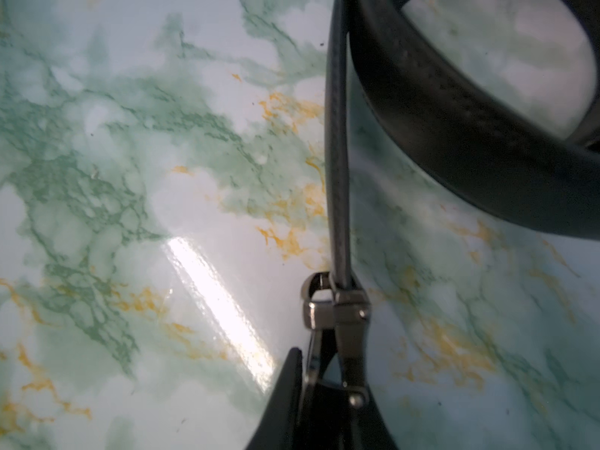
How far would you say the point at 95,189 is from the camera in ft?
0.42

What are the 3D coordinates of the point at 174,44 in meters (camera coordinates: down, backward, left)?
(-0.088, -0.133, 0.065)

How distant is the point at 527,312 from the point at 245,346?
11.8 cm

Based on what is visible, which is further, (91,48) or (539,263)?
(91,48)

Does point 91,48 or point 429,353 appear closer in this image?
point 429,353

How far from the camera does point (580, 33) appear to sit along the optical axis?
0.11m

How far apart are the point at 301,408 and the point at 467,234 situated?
9.0 cm

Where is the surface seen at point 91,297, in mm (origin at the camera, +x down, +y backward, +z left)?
(30, -121, 94)

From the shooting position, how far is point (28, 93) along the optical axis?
0.14 m

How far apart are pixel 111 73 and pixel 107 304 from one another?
4.24 inches

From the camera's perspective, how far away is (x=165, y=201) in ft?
0.40

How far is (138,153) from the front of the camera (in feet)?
0.42

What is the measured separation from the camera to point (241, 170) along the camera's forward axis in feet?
0.39

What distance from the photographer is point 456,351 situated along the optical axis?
3.91 inches

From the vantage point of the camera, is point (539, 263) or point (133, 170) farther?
point (133, 170)

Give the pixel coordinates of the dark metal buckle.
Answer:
[336, 308]

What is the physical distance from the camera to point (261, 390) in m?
0.11
